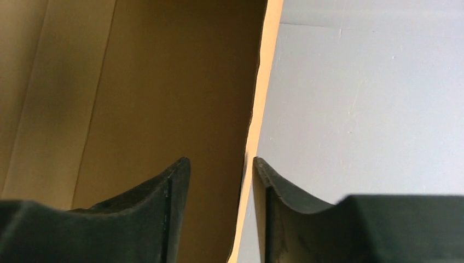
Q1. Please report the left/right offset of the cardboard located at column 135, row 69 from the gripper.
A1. Left by 8.3cm.

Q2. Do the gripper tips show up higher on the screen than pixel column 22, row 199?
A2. Yes.

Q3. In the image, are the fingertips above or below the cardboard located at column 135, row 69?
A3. Below.

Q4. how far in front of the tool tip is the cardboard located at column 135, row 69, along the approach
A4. 11.1cm.

